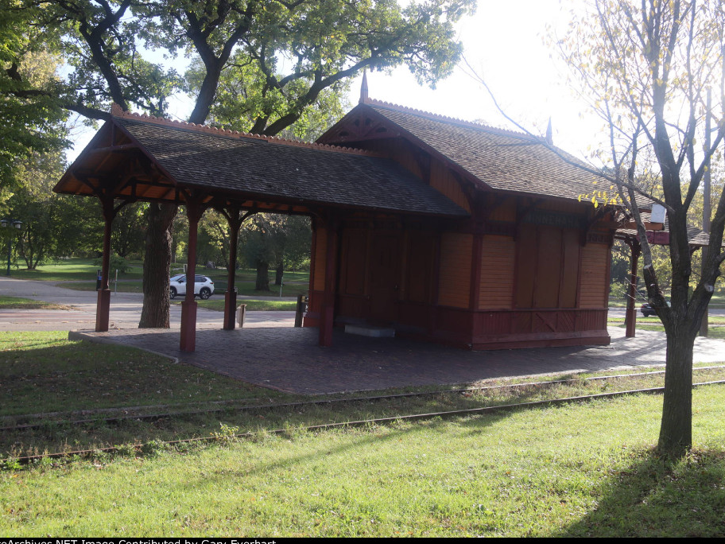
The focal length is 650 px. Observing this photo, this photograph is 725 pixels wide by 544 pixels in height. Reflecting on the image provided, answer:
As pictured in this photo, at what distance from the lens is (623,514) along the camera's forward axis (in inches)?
209

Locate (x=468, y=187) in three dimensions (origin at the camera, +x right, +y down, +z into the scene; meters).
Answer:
(2.62, -2.09, 16.01)

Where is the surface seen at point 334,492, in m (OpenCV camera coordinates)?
(-0.24, 1.88, 5.54)

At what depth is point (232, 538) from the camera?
4544 millimetres

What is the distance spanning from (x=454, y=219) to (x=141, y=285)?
31.3 m

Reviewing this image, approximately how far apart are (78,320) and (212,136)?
1072 centimetres

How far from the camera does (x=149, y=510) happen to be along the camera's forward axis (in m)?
5.02

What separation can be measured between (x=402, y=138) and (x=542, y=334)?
21.5ft

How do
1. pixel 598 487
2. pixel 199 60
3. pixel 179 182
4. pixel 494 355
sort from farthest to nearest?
pixel 199 60, pixel 494 355, pixel 179 182, pixel 598 487

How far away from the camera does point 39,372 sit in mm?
10902

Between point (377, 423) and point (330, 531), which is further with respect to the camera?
point (377, 423)

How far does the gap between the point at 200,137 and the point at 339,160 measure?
3666 millimetres

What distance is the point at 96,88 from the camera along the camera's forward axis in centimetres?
1844

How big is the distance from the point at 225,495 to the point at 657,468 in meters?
4.22

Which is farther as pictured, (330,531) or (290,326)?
(290,326)

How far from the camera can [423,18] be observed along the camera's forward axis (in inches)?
772

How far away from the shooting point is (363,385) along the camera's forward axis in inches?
437

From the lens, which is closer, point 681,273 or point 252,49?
point 681,273

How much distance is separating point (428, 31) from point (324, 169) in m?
7.13

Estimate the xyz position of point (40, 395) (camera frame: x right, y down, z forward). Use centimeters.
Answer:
(-461, 177, 928)

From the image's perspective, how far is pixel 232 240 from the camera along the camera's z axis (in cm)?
1781

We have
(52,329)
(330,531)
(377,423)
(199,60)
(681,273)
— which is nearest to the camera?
(330,531)

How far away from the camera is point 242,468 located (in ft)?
20.6
